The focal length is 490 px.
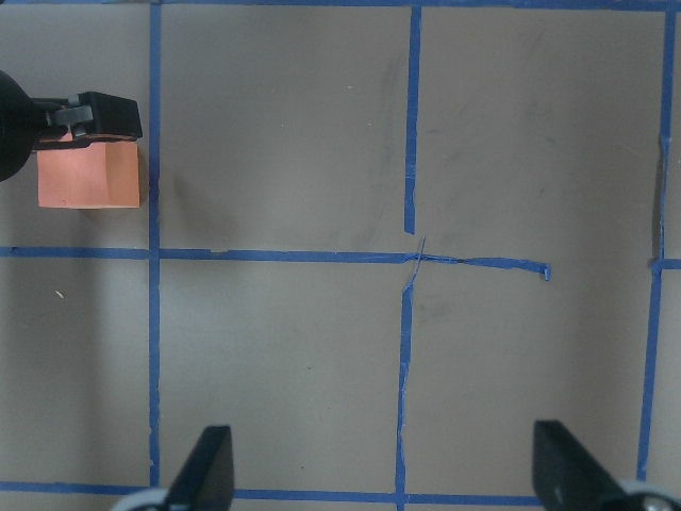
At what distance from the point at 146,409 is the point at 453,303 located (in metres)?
0.319

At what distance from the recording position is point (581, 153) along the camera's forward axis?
0.464 meters

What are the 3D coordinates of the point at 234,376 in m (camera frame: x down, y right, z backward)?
(0.116, -0.105, -0.484)

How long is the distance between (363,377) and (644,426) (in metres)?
0.279

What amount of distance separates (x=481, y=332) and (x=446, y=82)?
0.786 ft

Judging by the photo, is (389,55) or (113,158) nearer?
(113,158)

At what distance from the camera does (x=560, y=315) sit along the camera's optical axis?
47.5 centimetres

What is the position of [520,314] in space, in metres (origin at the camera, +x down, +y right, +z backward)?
(0.055, 0.172, -0.475)

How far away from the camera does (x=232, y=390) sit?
48.5cm

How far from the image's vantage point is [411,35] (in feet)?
1.505

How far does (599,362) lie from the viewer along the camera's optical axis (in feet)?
1.567

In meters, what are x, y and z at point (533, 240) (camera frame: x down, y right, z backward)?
(-0.017, 0.183, -0.470)

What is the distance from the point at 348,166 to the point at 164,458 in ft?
1.117

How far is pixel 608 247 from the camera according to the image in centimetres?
47.0

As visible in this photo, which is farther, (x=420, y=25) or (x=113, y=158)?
(x=420, y=25)

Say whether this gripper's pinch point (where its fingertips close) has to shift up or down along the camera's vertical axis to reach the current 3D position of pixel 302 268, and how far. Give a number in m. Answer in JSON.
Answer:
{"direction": "up", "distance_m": 0.047}

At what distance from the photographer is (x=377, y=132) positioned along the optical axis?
465 millimetres

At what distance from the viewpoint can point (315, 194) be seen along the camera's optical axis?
1.544ft

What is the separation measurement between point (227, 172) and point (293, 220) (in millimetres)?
77

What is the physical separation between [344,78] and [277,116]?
0.237 ft

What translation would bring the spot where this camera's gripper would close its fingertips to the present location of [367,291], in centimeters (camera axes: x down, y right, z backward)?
(-2.5, 1.3, -31.6)

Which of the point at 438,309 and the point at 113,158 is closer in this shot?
the point at 113,158

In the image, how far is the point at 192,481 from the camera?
11.5 cm

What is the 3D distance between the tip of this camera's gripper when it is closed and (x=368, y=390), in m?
0.331

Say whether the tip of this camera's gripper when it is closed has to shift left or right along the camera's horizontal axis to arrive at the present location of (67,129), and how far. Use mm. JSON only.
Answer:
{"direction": "left", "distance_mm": 198}
